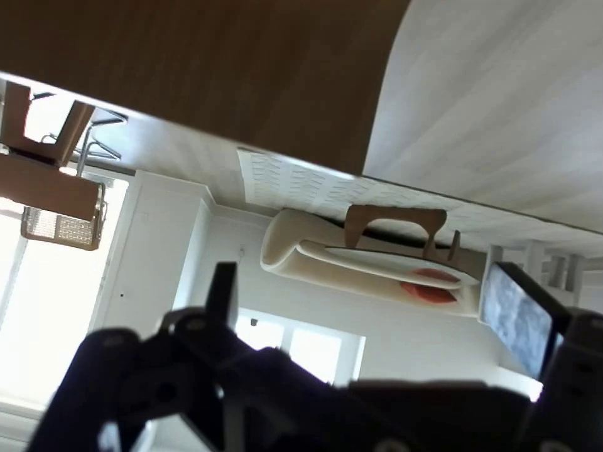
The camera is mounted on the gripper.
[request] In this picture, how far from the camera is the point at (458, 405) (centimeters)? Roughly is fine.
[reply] 9 cm
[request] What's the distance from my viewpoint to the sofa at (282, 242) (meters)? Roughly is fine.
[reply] 4.75 m
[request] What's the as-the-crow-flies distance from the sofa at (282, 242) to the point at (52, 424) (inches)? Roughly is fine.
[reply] 184 in
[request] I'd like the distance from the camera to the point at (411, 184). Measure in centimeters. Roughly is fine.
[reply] 304 cm
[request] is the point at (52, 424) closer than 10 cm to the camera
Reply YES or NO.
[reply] YES
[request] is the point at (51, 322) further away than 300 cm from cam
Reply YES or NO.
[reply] YES
